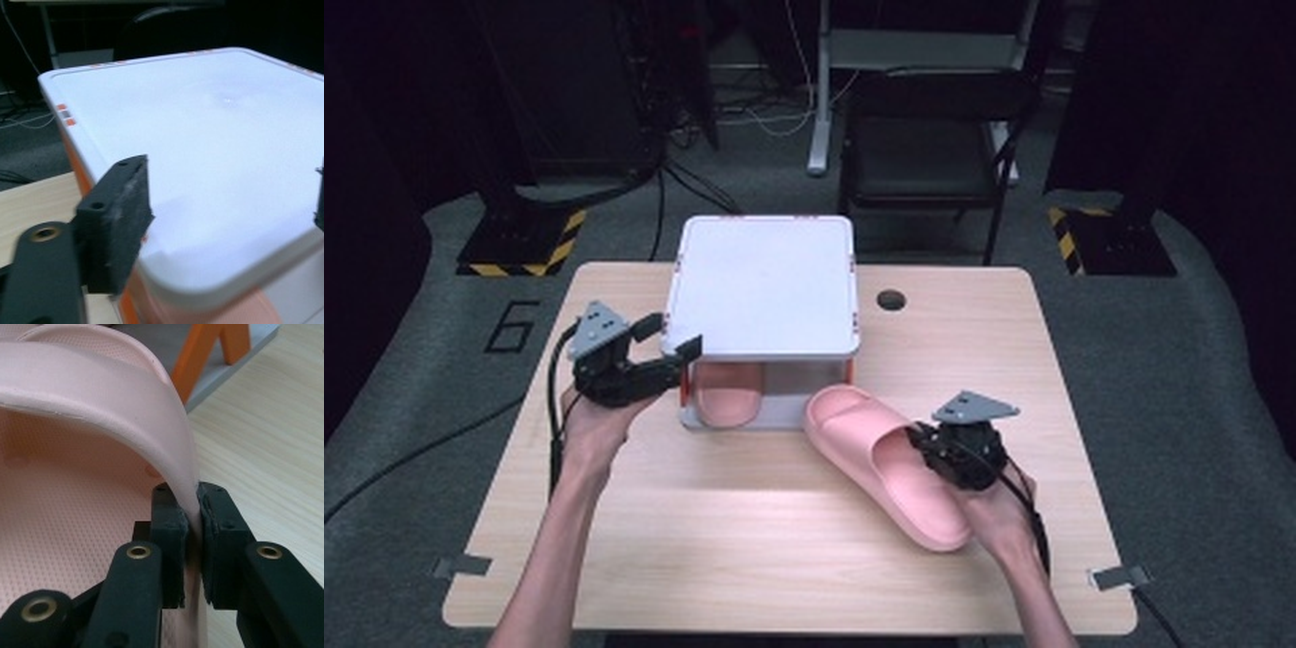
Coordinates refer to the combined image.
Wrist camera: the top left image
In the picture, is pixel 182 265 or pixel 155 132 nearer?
pixel 182 265

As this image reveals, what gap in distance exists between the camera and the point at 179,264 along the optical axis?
0.10 m

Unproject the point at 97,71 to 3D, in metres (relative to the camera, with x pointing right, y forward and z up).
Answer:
(-0.059, 0.291, 0.086)

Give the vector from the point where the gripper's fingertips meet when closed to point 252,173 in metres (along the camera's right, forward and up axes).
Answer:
(0.019, 0.038, 0.001)

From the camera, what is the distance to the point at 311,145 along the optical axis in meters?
0.17

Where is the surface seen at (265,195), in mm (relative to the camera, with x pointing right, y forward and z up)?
(49, 133, -16)

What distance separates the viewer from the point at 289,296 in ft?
0.83

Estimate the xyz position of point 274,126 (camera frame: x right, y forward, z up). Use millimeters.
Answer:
(76, 189, 24)

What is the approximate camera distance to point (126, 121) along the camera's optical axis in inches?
8.06

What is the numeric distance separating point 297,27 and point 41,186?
140.1cm

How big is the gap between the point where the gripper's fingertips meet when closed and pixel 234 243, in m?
0.02

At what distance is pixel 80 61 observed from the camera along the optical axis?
1.93 metres

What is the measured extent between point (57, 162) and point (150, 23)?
3.271ft

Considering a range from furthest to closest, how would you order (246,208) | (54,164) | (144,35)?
(54,164) → (144,35) → (246,208)

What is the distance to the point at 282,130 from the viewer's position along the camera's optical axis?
185 millimetres

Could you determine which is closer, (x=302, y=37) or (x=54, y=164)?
(x=302, y=37)

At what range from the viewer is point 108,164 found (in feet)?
0.52

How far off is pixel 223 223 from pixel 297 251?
0.03m

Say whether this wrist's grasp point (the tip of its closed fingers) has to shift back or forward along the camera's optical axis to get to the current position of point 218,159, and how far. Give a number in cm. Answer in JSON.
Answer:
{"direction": "forward", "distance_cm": 5.0}

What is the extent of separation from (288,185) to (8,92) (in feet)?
7.65

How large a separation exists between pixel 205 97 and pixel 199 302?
16.9 cm

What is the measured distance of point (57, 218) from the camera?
14.74 inches

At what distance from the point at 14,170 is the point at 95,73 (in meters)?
1.46

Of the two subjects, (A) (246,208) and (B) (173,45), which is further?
(B) (173,45)

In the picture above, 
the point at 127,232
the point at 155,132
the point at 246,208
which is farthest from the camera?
the point at 155,132

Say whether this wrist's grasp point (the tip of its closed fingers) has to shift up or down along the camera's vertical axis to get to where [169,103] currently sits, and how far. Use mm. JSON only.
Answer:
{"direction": "up", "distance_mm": 52}

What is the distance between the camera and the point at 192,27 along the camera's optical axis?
93.9cm
